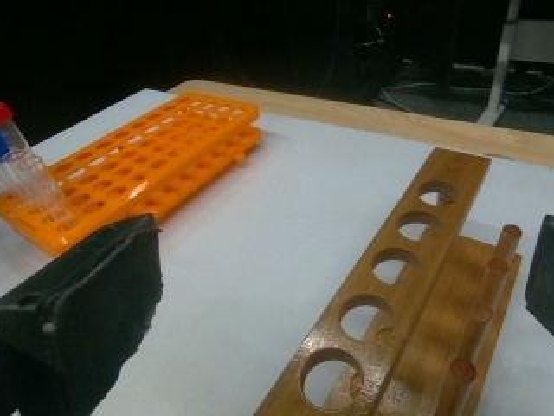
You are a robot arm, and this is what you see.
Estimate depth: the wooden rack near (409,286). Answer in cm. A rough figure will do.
16 centimetres
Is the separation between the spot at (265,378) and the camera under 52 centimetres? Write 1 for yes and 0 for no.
1
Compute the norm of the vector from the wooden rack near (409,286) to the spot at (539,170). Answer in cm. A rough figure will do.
26 centimetres
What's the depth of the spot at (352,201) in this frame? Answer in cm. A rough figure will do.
34 centimetres
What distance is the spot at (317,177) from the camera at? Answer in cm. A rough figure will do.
38 centimetres
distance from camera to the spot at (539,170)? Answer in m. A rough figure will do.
0.33 metres
